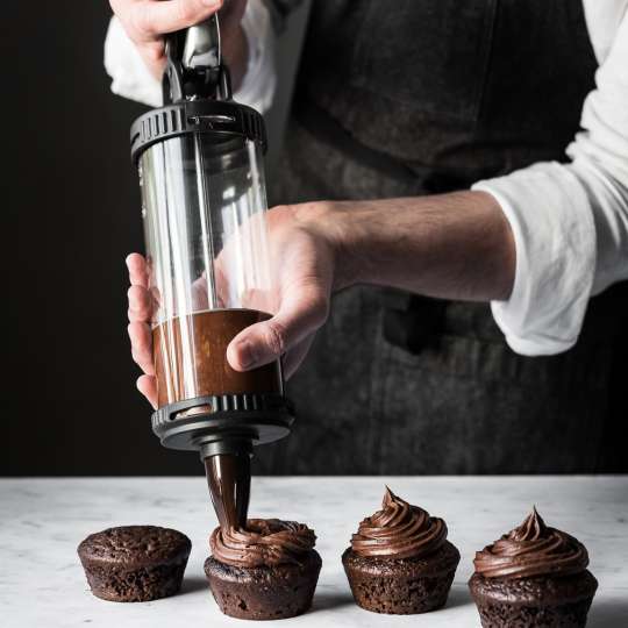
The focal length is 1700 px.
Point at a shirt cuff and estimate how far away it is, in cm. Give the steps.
Position in the image: (544, 258)
Edges: (544, 163), (547, 354)
Apparent size = sqrt((547 - 544)^2 + (354 - 163)^2) = 191 px
Actual size: about 11.2 cm
Distance from the camera = focal length * actual size / apparent size = 1700 * 11.2 / 191 = 99.7 cm
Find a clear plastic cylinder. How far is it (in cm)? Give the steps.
Position in the image: (206, 262)
Edges: (201, 134), (208, 394)
Apparent size = sqrt((208 - 201)^2 + (394 - 134)^2) = 260 px
Actual size: about 13.4 cm
Distance from the camera = focal length * actual size / apparent size = 1700 * 13.4 / 260 = 87.6 cm
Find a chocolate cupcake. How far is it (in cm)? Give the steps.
Position in the image: (533, 579)
Edges: (469, 582), (593, 577)
Apparent size = sqrt((593 - 469)^2 + (582 - 577)^2) = 124 px
Actual size: about 6.3 cm
Distance from the camera = focal length * actual size / apparent size = 1700 * 6.3 / 124 = 86.4 cm
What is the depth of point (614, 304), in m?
1.137
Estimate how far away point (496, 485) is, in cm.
110.1
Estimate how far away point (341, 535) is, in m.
1.010
